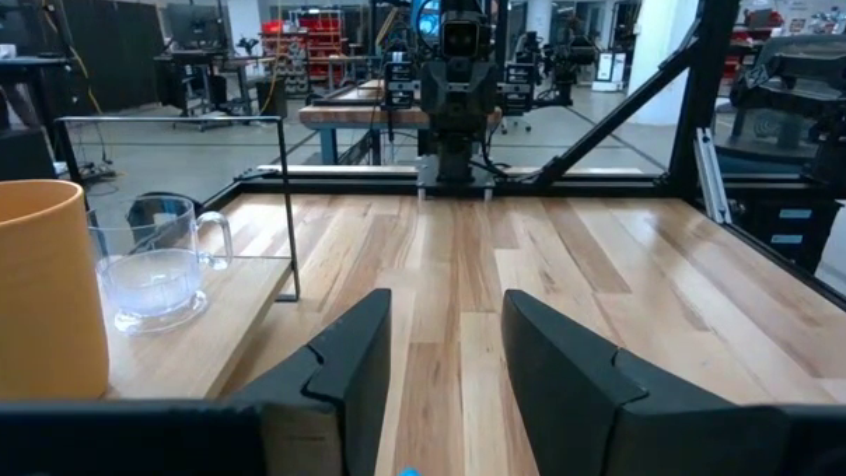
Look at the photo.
(1) Determine the axial distance between the fingertips and the orange-tan cup. I need it in metres. Just the number.
Solution: 0.090
(2) left or right for the orange-tan cup
Solution: left
(3) In the end effector frame, what up/down move lines me up with the orange-tan cup (metres)?
Solution: down: 0.073
